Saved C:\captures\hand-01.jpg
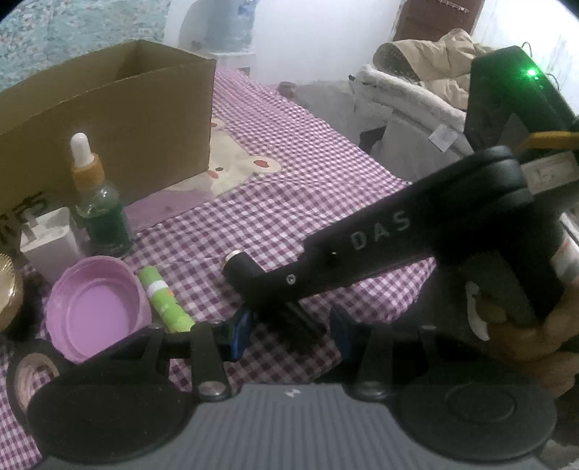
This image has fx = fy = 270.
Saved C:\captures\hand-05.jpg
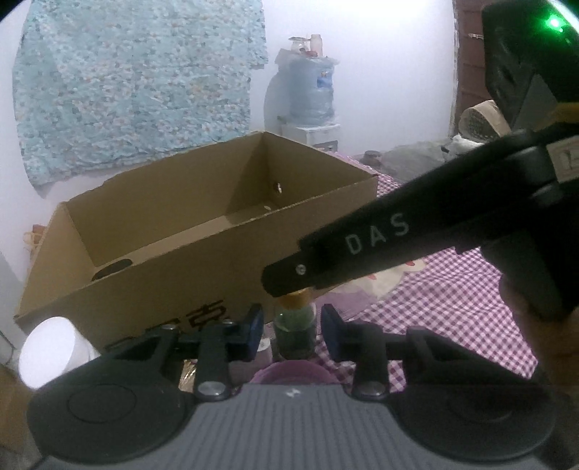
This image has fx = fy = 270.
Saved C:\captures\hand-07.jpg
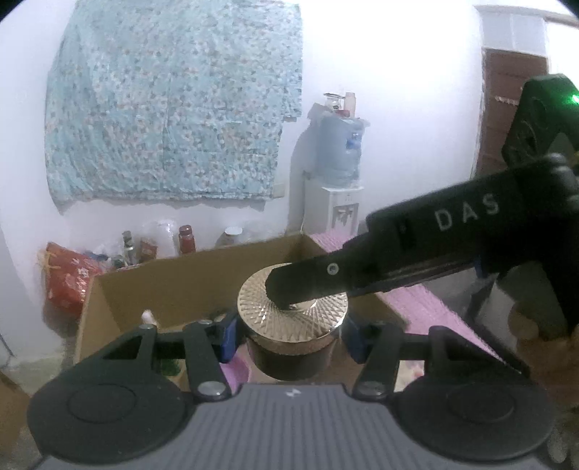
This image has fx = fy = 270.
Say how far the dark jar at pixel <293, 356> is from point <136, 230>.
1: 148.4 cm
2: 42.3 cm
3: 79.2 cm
1: 148.4 cm
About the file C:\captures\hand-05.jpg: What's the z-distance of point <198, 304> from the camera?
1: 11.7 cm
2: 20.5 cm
2: 20.5 cm
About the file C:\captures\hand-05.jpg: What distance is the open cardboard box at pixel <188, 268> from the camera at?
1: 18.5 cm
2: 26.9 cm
1: 18.5 cm
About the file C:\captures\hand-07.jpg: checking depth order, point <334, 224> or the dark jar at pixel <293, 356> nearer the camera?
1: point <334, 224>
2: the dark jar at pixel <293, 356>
2: the dark jar at pixel <293, 356>
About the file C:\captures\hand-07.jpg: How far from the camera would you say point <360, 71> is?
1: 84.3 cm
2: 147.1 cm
2: 147.1 cm
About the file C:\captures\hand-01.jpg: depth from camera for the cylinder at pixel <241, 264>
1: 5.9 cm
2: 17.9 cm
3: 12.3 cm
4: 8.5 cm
2: 17.9 cm
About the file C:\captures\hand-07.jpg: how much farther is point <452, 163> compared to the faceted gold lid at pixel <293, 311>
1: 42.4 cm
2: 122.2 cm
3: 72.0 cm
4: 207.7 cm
4: 207.7 cm
